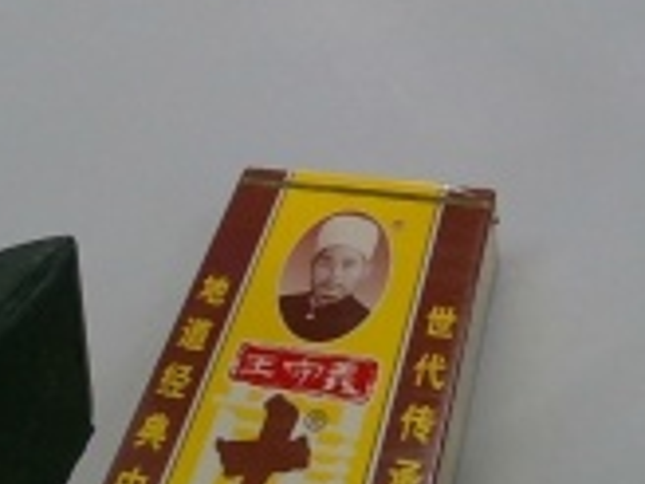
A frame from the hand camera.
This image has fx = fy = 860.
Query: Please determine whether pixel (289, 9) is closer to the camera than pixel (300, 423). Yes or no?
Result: no
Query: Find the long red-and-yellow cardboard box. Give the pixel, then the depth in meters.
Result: (289, 482), 0.149m
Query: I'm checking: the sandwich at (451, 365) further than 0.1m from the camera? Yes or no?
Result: I'd need a view that shows the sandwich, and this one doesn't.
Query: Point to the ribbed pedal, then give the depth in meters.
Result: I'd need a view that shows the ribbed pedal, and this one doesn't.
